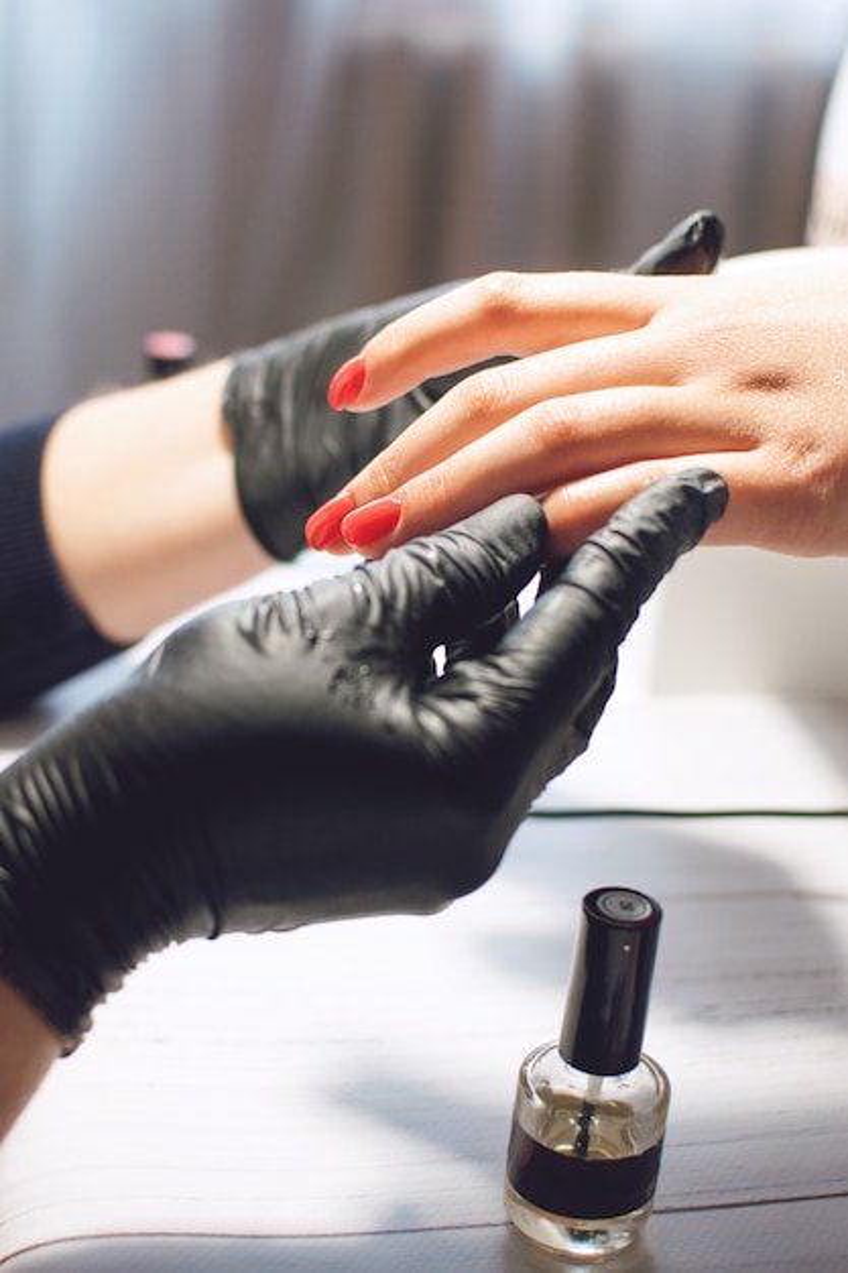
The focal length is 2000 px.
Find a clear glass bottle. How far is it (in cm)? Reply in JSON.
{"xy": [592, 1095], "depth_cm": 42.9}
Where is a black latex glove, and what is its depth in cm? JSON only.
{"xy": [348, 440], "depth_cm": 60.8}
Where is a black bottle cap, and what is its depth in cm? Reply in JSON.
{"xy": [611, 981], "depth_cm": 41.7}
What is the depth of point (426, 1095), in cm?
45.9
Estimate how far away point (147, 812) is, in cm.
40.3
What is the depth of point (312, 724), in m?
0.40
